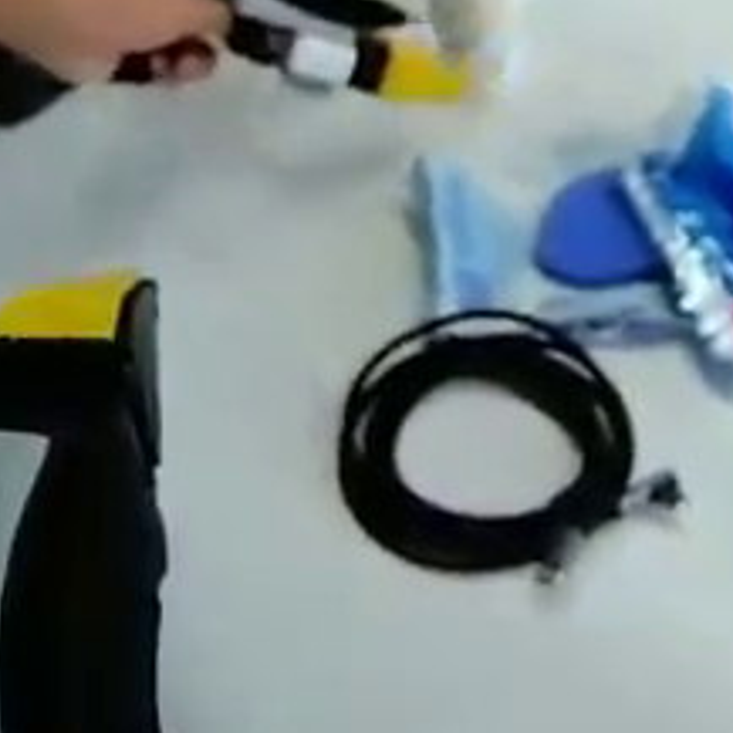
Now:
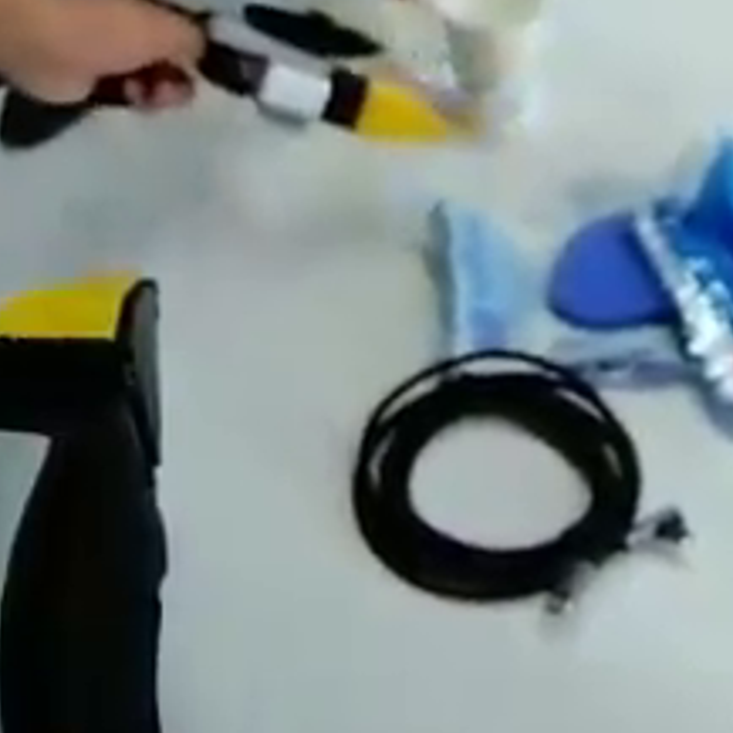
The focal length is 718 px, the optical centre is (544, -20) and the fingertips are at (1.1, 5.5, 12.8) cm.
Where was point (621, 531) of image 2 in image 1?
[614, 496]
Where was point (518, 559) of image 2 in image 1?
[507, 527]
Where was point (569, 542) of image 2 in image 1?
[559, 509]
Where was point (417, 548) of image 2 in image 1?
[403, 518]
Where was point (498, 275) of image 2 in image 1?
[482, 234]
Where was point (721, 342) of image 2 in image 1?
[713, 298]
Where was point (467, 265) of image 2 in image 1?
[450, 224]
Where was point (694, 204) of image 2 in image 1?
[682, 157]
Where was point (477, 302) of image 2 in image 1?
[461, 262]
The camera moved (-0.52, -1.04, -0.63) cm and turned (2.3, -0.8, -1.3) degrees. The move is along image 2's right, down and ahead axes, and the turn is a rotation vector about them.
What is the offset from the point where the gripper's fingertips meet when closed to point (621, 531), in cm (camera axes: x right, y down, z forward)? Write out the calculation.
Match in image 1: (614, 496)
Lens distortion: too large to triangulate
Depth by eye: about 19.6 cm
Right of the camera: about 2.7 cm
Down from the camera: about 19.4 cm
From the fingertips = (right, down, depth) - fingertips = (2.7, 19.4, 19.6) - (1.1, 5.5, 12.8) = (1.6, 13.9, 6.8) cm
Between the fingers? no
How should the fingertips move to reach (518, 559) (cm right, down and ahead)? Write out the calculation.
Match in image 1: (507, 527)
Lens distortion: too large to triangulate
Depth by eye: about 18.9 cm
Right of the camera: about -0.9 cm
Down from the camera: about 20.1 cm
From the fingertips = (right, down, depth) - fingertips = (-0.9, 20.1, 18.9) - (1.1, 5.5, 12.8) = (-2.0, 14.6, 6.1) cm
Between the fingers? no
